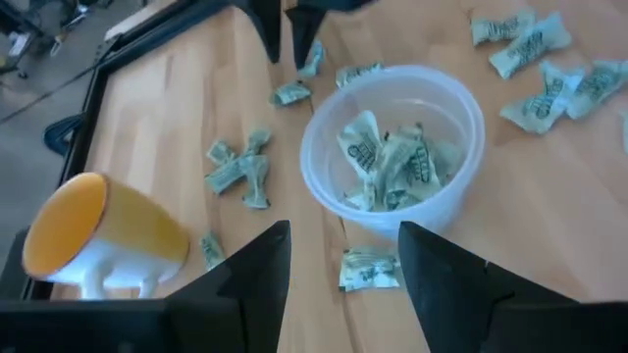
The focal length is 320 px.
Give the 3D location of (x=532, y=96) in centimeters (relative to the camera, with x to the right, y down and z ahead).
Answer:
(17.0, -6.6, 24.9)

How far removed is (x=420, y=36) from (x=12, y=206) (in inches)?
117.39

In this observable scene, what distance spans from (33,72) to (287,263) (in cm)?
451.4

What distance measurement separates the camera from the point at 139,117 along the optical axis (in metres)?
0.470

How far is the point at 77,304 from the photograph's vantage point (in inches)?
1.38

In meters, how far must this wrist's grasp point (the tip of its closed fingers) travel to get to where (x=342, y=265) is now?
0.141

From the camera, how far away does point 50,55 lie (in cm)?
334.9

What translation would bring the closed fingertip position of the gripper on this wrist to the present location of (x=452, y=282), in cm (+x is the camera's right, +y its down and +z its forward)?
(2.1, 0.4, -3.8)

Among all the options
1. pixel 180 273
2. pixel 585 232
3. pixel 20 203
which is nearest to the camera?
pixel 585 232

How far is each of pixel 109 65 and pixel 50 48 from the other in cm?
401.8

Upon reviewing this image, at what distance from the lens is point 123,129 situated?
1.549 feet

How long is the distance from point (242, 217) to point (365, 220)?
6.75 inches

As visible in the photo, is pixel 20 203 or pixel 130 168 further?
pixel 20 203

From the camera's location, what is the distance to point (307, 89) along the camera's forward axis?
0.346 m

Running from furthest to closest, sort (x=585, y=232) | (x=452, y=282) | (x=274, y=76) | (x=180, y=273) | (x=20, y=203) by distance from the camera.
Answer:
(x=20, y=203)
(x=274, y=76)
(x=180, y=273)
(x=585, y=232)
(x=452, y=282)

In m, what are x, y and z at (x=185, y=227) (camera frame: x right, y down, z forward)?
(-0.137, 0.051, 0.332)

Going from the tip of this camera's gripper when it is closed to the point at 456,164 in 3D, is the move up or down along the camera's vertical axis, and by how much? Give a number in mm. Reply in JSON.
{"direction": "up", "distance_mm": 29}

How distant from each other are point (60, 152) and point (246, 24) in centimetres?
36.2

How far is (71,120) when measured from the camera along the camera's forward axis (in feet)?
1.612

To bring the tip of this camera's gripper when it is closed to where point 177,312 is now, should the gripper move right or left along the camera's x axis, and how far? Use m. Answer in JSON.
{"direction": "left", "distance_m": 0.026}

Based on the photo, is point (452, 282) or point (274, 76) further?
point (274, 76)

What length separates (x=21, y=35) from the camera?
11.160 feet

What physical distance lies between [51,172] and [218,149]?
2.602 metres

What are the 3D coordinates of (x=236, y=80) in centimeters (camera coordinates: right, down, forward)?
(-10.5, -12.9, 41.5)

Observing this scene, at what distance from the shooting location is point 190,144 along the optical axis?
1.287 ft

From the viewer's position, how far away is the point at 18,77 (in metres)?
3.383

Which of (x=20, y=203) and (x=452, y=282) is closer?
(x=452, y=282)
